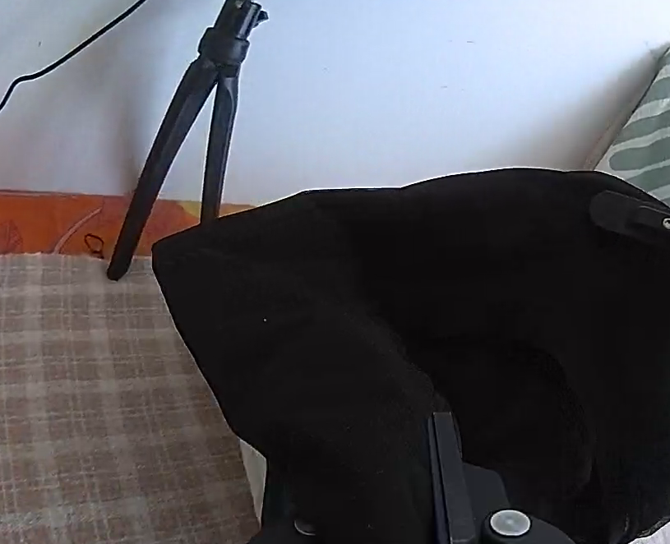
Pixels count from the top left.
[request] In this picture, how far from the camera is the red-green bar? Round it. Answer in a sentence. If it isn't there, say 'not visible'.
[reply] not visible
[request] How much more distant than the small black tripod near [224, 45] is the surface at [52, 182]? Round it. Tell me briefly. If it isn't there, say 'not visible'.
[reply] Roughly 6 cm farther from the camera.
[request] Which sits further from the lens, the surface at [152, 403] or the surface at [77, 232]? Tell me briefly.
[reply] Looks like the surface at [77, 232].
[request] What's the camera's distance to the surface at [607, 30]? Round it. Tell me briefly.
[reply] Estimated at 49 cm.
